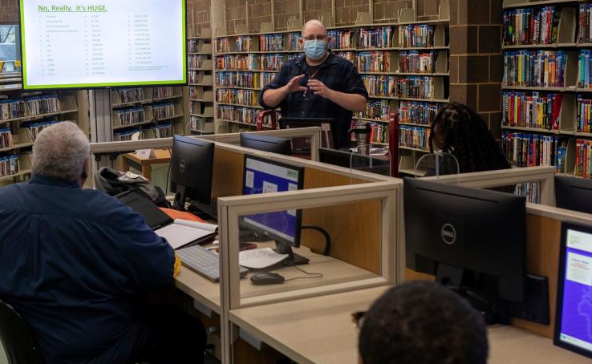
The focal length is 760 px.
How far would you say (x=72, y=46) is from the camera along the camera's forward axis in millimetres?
6197

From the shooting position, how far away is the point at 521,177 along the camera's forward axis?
271 centimetres

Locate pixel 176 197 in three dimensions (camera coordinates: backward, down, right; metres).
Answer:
(-4.09, 0.09, -0.65)

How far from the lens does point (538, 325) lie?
7.25 ft

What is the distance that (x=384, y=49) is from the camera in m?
7.79

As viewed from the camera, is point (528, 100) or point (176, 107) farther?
point (176, 107)

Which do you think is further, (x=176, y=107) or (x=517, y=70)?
(x=176, y=107)

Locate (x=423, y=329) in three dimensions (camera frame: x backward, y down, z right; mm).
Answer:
(-1008, 197, 169)

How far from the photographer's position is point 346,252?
2.97 meters

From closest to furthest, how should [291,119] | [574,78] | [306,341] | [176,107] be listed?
[306,341] → [291,119] → [574,78] → [176,107]

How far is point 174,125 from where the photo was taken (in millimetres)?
12379

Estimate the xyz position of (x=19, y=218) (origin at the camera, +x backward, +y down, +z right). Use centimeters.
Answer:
(-249, 12, -92)

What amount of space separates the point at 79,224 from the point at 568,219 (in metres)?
1.51

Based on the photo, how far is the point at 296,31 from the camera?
9.57 metres

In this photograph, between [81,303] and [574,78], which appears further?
[574,78]

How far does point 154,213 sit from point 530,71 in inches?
140

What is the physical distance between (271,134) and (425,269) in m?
2.07

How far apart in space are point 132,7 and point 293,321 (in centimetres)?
467

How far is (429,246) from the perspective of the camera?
236 cm

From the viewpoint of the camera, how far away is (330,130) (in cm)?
452

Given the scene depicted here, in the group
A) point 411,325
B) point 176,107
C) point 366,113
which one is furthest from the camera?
point 176,107

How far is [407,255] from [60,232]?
3.75 feet

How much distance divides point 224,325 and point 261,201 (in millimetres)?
427
